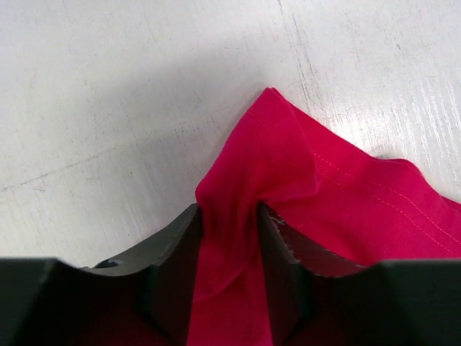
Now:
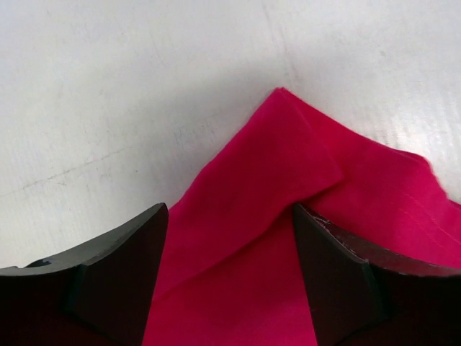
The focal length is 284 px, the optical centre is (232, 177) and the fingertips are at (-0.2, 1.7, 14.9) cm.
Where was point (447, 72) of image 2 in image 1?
[460, 67]
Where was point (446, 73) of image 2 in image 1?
[459, 68]
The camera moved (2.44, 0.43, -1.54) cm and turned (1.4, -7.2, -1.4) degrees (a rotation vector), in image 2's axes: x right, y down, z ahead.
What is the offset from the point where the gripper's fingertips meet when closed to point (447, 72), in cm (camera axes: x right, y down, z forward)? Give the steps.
In image 1: (460, 67)
Lens distortion: small
Corrected for the turn = (460, 67) rotated by (-1.4, 7.2, 1.4) degrees = (526, 69)
Parallax in x = 526 - 447 = 79 px
Pixels from centre = 526 - 232 = 294 px
Depth = (focal length * move right - pixels from centre * move ahead) / parallax = (284 * 2.44 - 294 * (-1.54)) / 79 = (692.96 - (-452.76)) / 79 = 1145.72 / 79 = 14.5 cm
Right of the camera: about 11.2 cm
Down from the camera: about -5.5 cm
From the fingertips = (right, down, depth) - fingertips = (11.2, -5.5, 14.5) - (-0.2, 1.7, 14.9) = (11.4, -7.2, -0.4) cm
Would closing now pinch that exact spot? no
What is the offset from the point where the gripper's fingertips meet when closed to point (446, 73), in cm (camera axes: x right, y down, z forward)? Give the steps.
In image 1: (459, 68)
Lens distortion: small
Corrected for the turn = (459, 68) rotated by (-1.4, 7.2, 1.4) degrees = (525, 70)
Parallax in x = 525 - 446 = 79 px
Pixels from centre = 525 - 232 = 293 px
Depth = (focal length * move right - pixels from centre * move ahead) / parallax = (284 * 2.44 - 293 * (-1.54)) / 79 = (692.96 - (-451.22)) / 79 = 1144.18 / 79 = 14.5 cm
Right of the camera: about 11.1 cm
Down from the camera: about -5.4 cm
From the fingertips = (right, down, depth) - fingertips = (11.1, -5.4, 14.5) - (-0.2, 1.7, 14.9) = (11.3, -7.1, -0.4) cm
Would closing now pinch that exact spot? no
